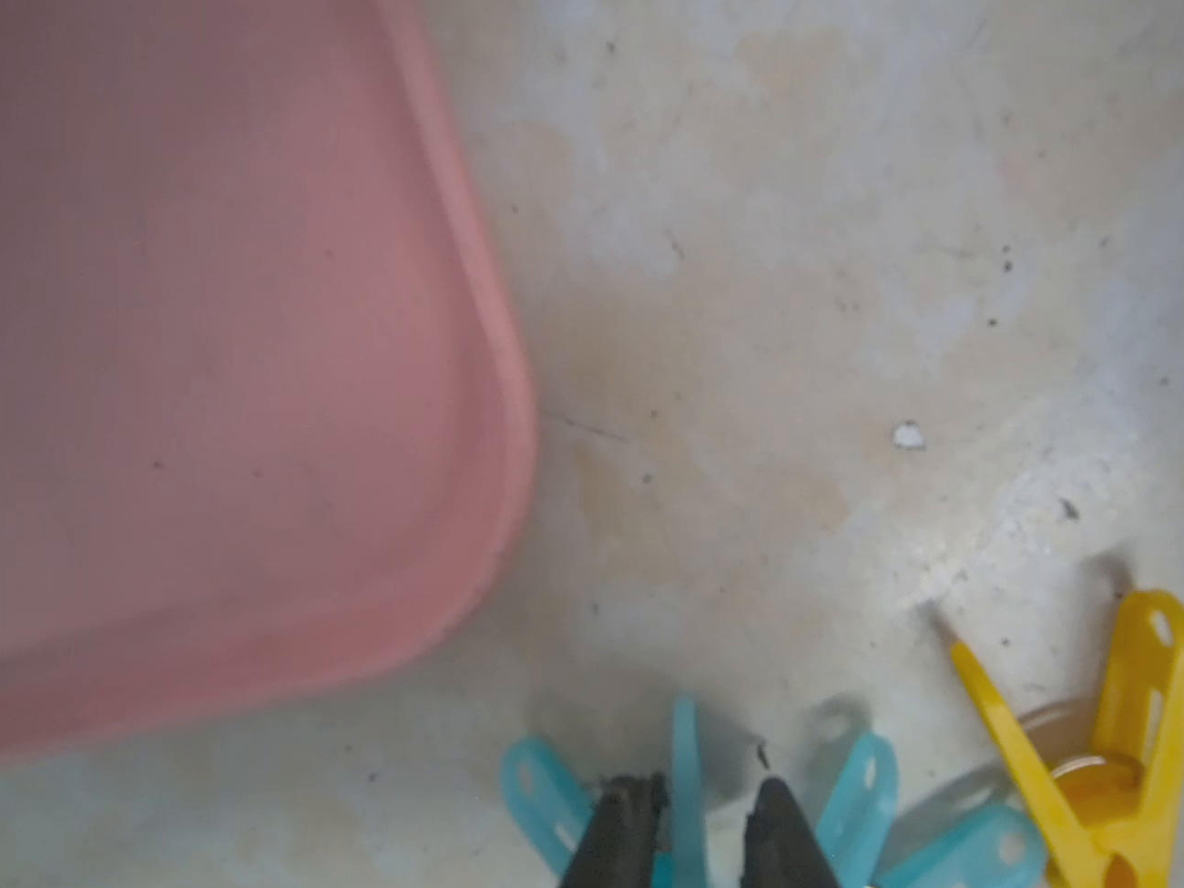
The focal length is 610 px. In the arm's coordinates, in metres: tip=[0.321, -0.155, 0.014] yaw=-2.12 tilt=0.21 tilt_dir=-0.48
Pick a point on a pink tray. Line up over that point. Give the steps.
Pink tray: pixel (162, 410)
Where the gripper would land: (678, 792)
Gap right in the image: about -0.069 m
Gap up in the image: about 0.057 m
Image right, in the arm's axes = (cos(yaw), sin(yaw)) = (cos(-2.12), sin(-2.12)) = (-0.522, -0.853)
Image up, in the arm's axes = (-sin(yaw), cos(yaw)) = (0.853, -0.522)
Move = gap right * image right + gap up * image up = -0.069 * (-0.522, -0.853) + 0.057 * (0.853, -0.522) = (0.085, 0.029) m
Goal = tip + move = (0.321, -0.155) + (0.085, 0.029) = (0.406, -0.126) m
Distance to move = sqrt(0.085^2 + 0.029^2) = 0.090 m
Already lined up (within 0.02 m)? 0.090 >= 0.02, so no
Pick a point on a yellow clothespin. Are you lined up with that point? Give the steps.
Yellow clothespin: pixel (1104, 805)
Where the gripper would land: (678, 792)
Gap right in the image: about 0.061 m
Gap up in the image: about 0.003 m
Image right, in the arm's axes = (cos(yaw), sin(yaw)) = (cos(-2.12), sin(-2.12)) = (-0.522, -0.853)
Image up, in the arm's axes = (-sin(yaw), cos(yaw)) = (0.853, -0.522)
Move = gap right * image right + gap up * image up = 0.061 * (-0.522, -0.853) + 0.003 * (0.853, -0.522) = (-0.029, -0.054) m
Goal = tip + move = (0.321, -0.155) + (-0.029, -0.054) = (0.292, -0.209) m
Distance to move = sqrt((-0.029)^2 + (-0.054)^2) = 0.061 m
Lined up (within 0.02 m)? 0.061 >= 0.02, so no
